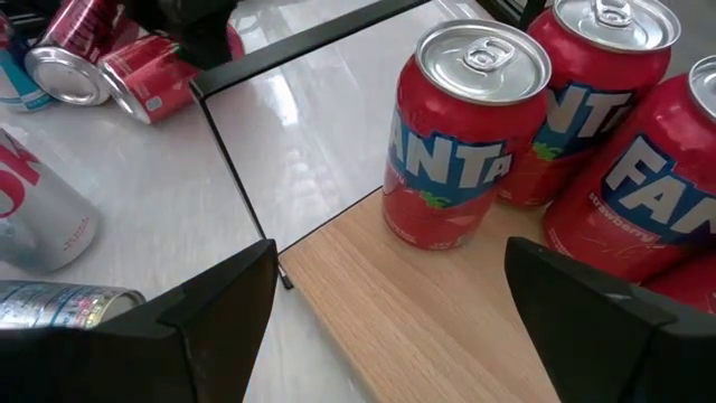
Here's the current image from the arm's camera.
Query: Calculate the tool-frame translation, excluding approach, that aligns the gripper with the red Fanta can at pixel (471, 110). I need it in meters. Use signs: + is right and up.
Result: [+0.034, +0.039]
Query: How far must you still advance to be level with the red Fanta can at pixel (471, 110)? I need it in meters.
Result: 0.049
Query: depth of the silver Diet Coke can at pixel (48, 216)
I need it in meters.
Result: 0.232
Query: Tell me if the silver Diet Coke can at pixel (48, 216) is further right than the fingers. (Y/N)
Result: N
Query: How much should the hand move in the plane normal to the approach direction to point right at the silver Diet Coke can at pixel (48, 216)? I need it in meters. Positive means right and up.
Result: [-0.208, -0.035]
